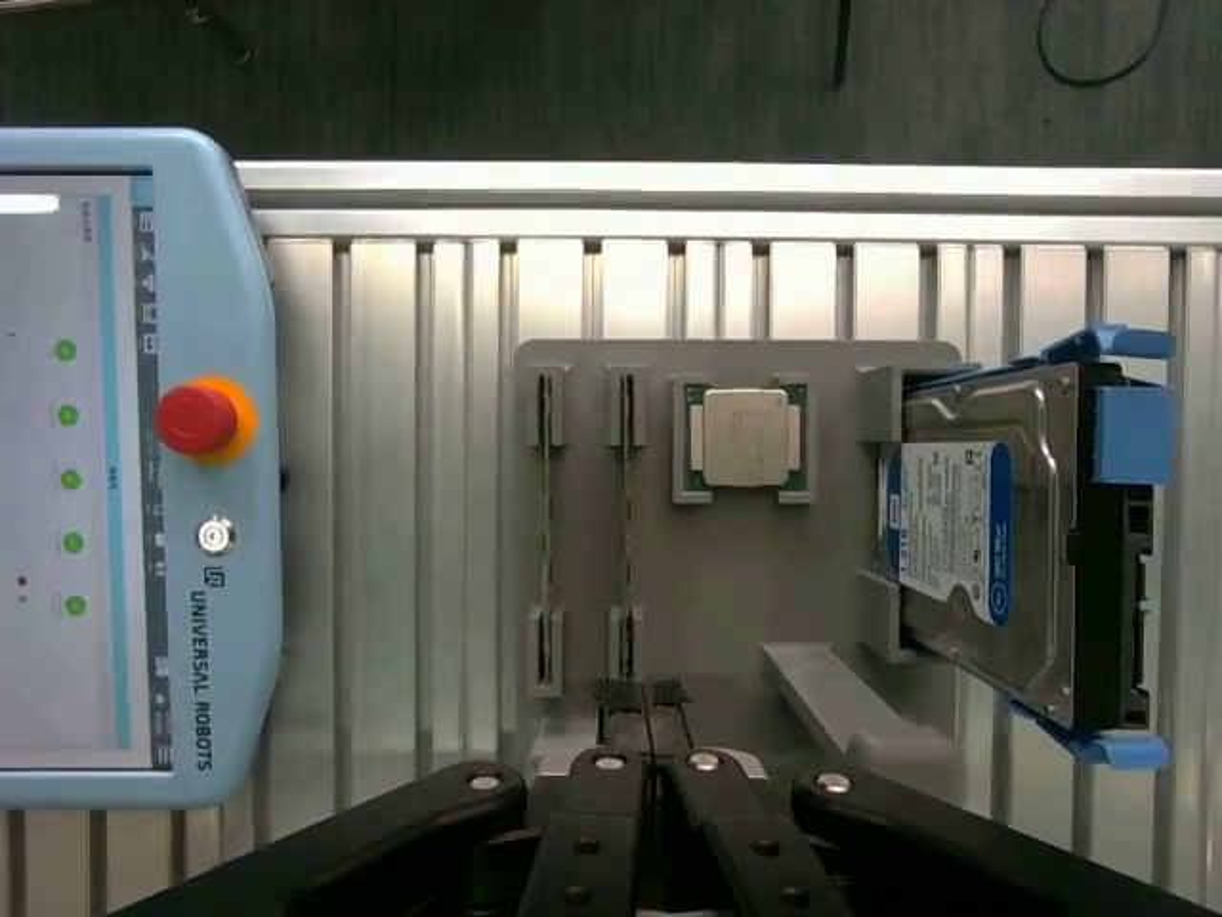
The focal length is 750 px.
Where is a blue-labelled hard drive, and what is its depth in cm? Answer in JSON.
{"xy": [1001, 554], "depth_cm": 23.7}
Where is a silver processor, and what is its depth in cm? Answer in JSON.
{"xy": [745, 434], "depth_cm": 33.6}
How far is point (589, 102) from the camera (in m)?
1.195
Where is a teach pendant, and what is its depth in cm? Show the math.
Position in the image: (117, 459)
Endpoints: (141, 128), (141, 807)
Size in pixels = 807 − 128 = 679 px
True size ≈ 29.3 cm
Distance from the camera = focal length × true size / size in pixels = 750 × 29.3 / 679 = 32.4 cm
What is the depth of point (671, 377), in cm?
34.8
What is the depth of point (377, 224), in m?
0.355
